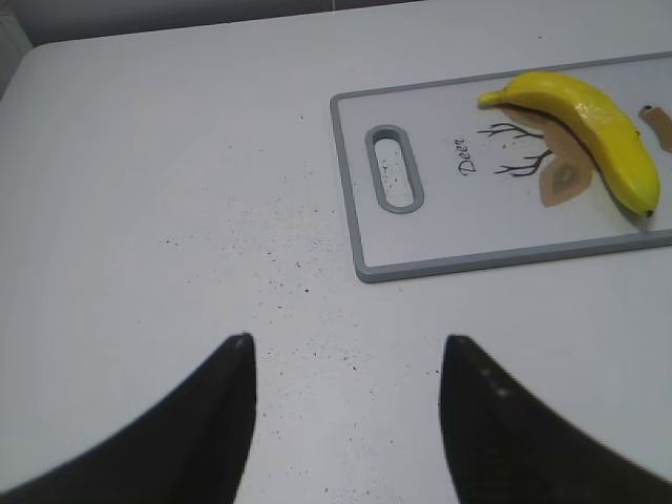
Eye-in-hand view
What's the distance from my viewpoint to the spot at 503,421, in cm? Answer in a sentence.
The spot at 503,421 sits 8.1 cm from the camera.
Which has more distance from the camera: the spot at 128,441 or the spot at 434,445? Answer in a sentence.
In this photo, of the spot at 434,445 and the spot at 128,441, the more distant one is the spot at 434,445.
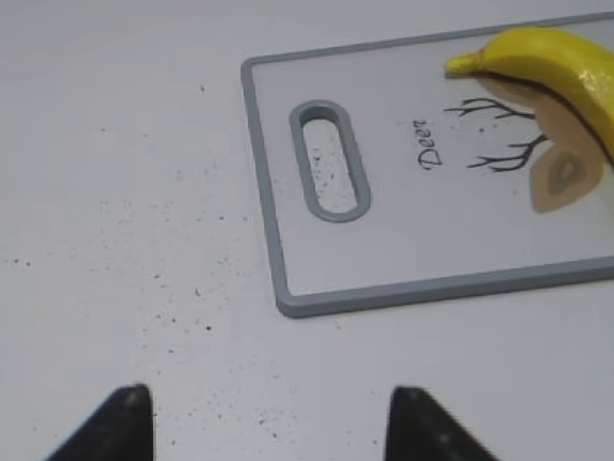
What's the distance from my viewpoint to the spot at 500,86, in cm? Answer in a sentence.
The spot at 500,86 sits 51.7 cm from the camera.
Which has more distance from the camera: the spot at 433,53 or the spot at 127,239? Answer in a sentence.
In this photo, of the spot at 127,239 and the spot at 433,53, the more distant one is the spot at 433,53.
